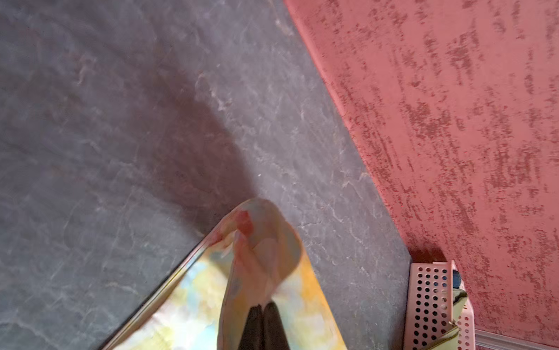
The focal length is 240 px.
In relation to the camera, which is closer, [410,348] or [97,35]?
[97,35]

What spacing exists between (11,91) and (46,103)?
1.5cm

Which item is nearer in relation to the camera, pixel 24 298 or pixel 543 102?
pixel 24 298

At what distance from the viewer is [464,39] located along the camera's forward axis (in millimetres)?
317

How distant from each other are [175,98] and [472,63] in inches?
14.54

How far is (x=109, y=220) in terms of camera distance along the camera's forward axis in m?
0.150

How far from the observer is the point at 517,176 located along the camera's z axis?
0.402 m

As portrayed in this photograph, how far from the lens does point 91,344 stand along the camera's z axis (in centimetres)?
13.4

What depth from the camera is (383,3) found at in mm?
325

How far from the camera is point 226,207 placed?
0.730 ft

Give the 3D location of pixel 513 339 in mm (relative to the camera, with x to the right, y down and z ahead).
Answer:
(674, 445, 722)

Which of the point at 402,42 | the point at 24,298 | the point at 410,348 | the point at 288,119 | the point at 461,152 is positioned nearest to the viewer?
the point at 24,298

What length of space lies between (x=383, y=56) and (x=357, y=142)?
158mm

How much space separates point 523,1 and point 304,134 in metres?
0.261

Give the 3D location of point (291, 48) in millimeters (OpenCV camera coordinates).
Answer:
(15, -165, 340)

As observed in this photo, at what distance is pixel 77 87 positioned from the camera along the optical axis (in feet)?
0.485

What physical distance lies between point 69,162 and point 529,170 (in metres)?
0.567

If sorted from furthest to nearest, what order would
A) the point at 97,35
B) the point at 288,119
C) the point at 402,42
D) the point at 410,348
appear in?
the point at 410,348 > the point at 402,42 > the point at 288,119 > the point at 97,35

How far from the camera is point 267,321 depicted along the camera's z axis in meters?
0.081

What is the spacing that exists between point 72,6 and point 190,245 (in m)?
0.177

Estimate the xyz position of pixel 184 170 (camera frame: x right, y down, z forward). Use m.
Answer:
(-0.081, -0.003, 0.196)

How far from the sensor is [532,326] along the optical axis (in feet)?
2.135

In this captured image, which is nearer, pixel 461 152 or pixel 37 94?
pixel 37 94
